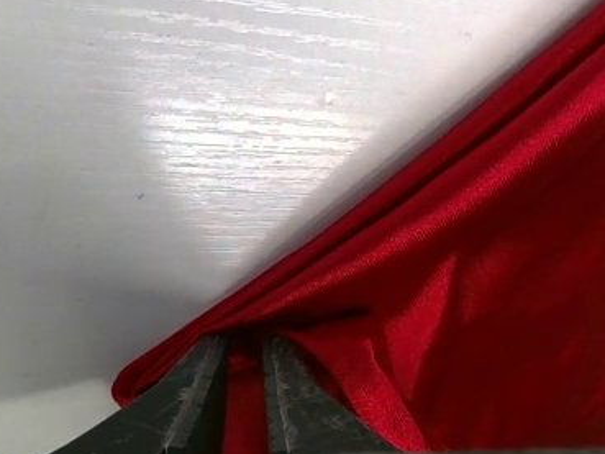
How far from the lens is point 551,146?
0.17m

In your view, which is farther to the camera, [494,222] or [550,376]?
[550,376]

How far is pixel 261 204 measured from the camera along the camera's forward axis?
0.458ft

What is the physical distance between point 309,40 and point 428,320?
9.0 cm

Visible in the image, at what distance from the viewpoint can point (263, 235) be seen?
0.14 m

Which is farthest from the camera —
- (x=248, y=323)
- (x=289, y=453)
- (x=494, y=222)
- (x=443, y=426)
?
(x=443, y=426)

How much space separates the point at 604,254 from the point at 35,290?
6.69 inches

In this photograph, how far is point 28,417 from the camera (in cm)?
13.7

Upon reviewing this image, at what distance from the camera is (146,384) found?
0.14m

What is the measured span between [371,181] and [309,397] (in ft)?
0.21

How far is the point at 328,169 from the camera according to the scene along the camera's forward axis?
0.471 ft

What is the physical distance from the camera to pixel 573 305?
21.4cm

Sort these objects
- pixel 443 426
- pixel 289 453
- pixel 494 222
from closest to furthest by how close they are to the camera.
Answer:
pixel 289 453 → pixel 494 222 → pixel 443 426

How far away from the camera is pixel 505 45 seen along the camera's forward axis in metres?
0.15

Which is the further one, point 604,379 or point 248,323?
point 604,379

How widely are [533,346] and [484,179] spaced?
0.08 m

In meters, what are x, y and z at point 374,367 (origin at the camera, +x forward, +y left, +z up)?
(0.174, -0.020, -0.039)

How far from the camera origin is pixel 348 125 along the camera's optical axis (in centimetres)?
14.0

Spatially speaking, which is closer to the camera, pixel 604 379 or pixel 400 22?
pixel 400 22

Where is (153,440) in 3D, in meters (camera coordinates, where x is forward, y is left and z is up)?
(0.083, 0.020, -0.028)

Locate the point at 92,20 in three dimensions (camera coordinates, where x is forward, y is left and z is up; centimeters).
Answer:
(10.7, 3.5, 3.4)

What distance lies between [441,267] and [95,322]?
92 millimetres

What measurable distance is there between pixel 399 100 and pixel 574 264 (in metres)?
0.10
